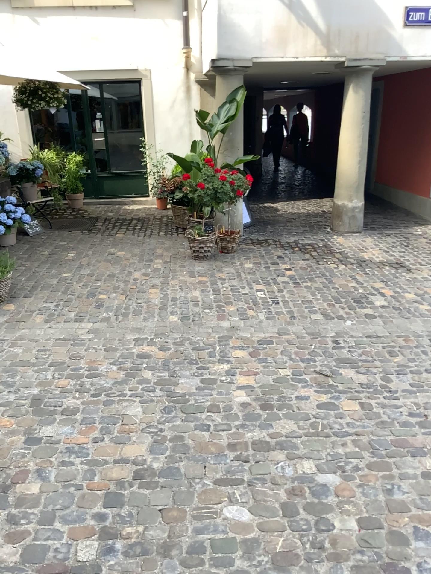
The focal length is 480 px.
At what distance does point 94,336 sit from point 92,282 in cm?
130

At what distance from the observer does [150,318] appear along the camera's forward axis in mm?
3938

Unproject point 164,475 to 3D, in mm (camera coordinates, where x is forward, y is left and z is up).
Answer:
(2180, 232, -890)

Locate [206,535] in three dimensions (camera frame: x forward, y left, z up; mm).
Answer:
(1867, 32, -1000)

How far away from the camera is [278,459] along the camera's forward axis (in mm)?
2293

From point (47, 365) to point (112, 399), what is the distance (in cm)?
64

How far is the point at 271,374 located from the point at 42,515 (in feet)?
5.26

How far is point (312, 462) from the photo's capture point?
2279 millimetres

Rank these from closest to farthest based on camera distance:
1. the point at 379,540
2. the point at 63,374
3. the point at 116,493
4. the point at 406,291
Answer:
the point at 379,540 → the point at 116,493 → the point at 63,374 → the point at 406,291

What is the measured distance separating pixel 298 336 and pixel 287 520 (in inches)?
71.8

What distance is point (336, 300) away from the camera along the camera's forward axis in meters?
4.38

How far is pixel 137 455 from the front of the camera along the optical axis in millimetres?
2309

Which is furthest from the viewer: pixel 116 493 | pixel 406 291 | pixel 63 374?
pixel 406 291

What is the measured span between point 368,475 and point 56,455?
147 cm

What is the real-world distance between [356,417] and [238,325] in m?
1.40

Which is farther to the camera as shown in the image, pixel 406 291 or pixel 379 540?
pixel 406 291

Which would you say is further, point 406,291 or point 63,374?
point 406,291

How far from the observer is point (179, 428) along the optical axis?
252 centimetres

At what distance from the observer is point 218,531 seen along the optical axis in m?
1.89

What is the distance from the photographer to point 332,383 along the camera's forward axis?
298cm

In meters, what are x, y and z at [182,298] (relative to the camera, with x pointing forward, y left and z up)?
(4.40, 0.30, -0.16)

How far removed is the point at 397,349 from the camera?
3.44 meters
